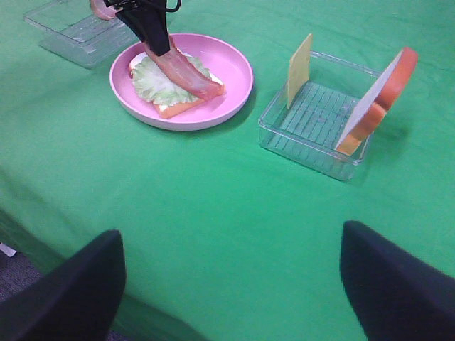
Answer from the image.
If the gripper were directly over the thin yellow cheese slice at column 299, row 64 but should be over the bread slice at column 166, row 111, which way should it shift to correct the error, left or right?
Left
Suppose the thin yellow cheese slice at column 299, row 64 is rotated so it points at the bread slice at column 166, row 111. Does it then point right or left in the camera's view?
Left
